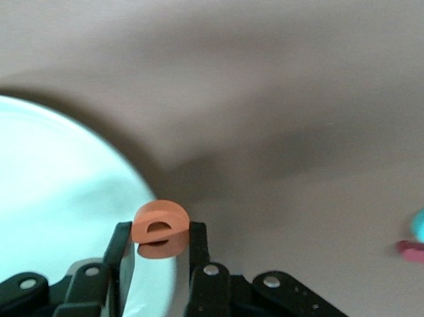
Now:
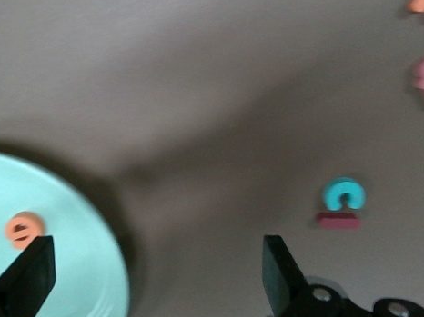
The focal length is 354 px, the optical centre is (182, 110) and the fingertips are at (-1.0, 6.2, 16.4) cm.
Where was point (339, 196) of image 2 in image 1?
out of view
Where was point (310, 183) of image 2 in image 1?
[398, 207]
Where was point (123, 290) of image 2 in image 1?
[164, 287]
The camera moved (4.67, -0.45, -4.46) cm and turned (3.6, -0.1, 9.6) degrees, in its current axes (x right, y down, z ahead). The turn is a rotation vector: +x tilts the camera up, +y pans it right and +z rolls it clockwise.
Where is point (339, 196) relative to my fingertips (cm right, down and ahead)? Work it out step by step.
Same point in image 1: out of view, so can't triangulate
Depth by eye ≈ 23.7 cm
Right of the camera = (x - centre x) × depth / focal length = (339 - 182) × 23.7 / 354 = 10.5 cm
Down from the camera = (y - centre y) × depth / focal length = (196 - 110) × 23.7 / 354 = 5.8 cm
Offset = (right, down, depth) - fingertips = (10.5, 5.8, 23.7) - (-1.0, 6.2, 16.4) = (11.5, -0.4, 7.3) cm
Is that point where the fingertips would close? no
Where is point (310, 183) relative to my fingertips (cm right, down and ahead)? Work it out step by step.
Same point in image 1: (398, 207)
Lens distortion: small
Without the rotation = (398, 207) rotated by (-3.6, 0.1, -9.6) degrees = (418, 193)
Disparity in x = 418 - 310 = 108 px
Pixels from centre = 418 - 182 = 236 px
Depth = (focal length × move right - pixels from centre × move ahead) / disparity = (354 × 4.67 - 236 × (-4.46)) / 108 = (1653.18 - (-1052.56)) / 108 = 2705.74 / 108 = 25.1 cm
Right of the camera = (x - centre x) × depth / focal length = (310 - 182) × 25.1 / 354 = 9.1 cm
Down from the camera = (y - centre y) × depth / focal length = (183 - 110) × 25.1 / 354 = 5.2 cm
Offset = (right, down, depth) - fingertips = (9.1, 5.2, 25.1) - (-1.0, 6.2, 16.4) = (10.1, -1.0, 8.7) cm
Is that point where the fingertips would close? no
